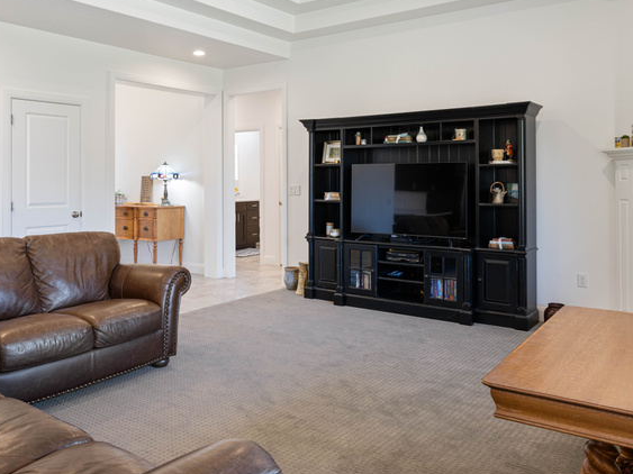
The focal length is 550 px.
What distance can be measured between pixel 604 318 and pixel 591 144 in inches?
112

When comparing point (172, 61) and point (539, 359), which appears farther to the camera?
point (172, 61)

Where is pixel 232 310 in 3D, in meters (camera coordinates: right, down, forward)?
(-0.81, 0.68, 5.27)

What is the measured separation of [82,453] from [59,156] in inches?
165

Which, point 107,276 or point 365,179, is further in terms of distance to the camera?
point 365,179

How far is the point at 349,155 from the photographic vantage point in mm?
5694

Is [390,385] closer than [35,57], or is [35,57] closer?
[390,385]

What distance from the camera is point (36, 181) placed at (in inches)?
198

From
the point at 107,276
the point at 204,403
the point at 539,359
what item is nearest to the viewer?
the point at 539,359

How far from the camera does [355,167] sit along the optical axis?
548 cm

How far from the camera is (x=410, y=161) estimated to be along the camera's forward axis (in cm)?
541

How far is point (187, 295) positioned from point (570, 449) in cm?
417

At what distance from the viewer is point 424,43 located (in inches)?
212

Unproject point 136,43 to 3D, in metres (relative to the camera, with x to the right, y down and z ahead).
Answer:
(-1.83, -1.97, 5.39)

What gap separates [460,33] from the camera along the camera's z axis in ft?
17.0

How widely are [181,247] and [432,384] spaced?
4898mm

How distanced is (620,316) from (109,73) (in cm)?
508

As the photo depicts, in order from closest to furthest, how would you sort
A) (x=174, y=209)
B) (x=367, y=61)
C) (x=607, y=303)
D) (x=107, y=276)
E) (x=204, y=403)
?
(x=204, y=403) → (x=107, y=276) → (x=607, y=303) → (x=367, y=61) → (x=174, y=209)

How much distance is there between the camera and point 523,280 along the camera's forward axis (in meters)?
4.67

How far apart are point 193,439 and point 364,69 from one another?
4.29 meters

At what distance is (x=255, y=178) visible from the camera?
963 centimetres

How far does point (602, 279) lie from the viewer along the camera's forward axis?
4.68 metres

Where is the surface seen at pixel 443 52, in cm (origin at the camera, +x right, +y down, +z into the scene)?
(122, -180, 529)
